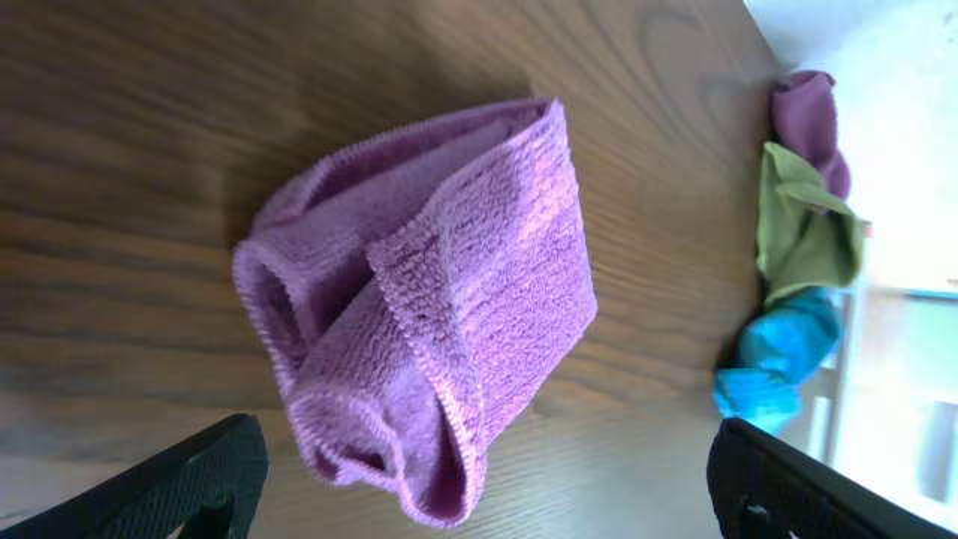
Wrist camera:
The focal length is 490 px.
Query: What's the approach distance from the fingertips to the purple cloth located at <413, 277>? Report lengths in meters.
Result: approximately 0.044 m
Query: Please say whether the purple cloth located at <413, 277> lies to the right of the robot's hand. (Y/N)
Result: N
